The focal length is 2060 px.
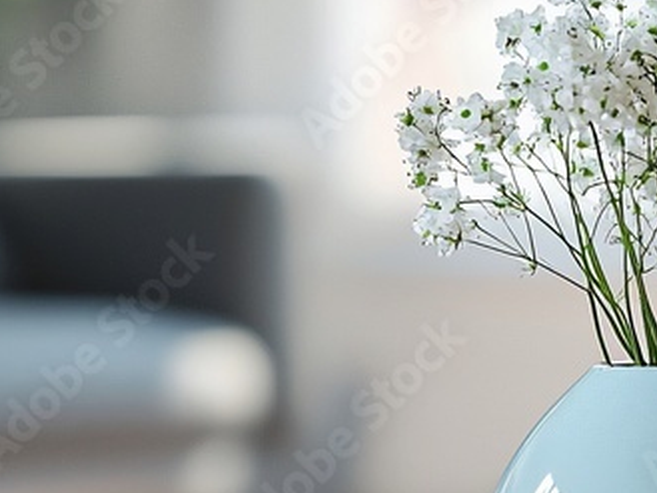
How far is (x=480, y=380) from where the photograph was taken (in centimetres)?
311

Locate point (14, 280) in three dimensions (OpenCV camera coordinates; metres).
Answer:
(-0.45, 0.05, 3.03)

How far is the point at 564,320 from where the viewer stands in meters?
3.04

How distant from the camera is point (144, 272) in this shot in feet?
9.66

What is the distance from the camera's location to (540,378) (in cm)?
305

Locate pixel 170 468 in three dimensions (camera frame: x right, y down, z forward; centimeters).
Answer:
(-21, 30, 277)

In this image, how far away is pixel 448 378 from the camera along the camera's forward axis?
314cm

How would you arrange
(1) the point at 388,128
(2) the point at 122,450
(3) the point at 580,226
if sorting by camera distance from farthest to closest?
(1) the point at 388,128
(2) the point at 122,450
(3) the point at 580,226

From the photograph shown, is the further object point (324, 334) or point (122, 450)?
point (324, 334)

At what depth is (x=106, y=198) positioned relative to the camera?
301 cm

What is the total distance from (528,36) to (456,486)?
7.96 feet

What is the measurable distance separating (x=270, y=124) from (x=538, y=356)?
0.61 m

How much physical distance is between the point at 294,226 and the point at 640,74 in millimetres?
2543

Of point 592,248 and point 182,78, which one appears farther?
point 182,78

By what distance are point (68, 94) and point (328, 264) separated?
53 cm

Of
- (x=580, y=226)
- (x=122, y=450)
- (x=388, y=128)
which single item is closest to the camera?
(x=580, y=226)

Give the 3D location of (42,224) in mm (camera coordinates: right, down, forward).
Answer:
(-411, -31, 3040)

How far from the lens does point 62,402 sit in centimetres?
265

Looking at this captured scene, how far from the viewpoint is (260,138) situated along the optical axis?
3.33m

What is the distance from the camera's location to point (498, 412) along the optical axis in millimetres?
3094

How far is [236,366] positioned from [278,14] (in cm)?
73

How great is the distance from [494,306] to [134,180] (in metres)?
0.56

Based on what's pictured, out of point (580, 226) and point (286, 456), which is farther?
point (286, 456)
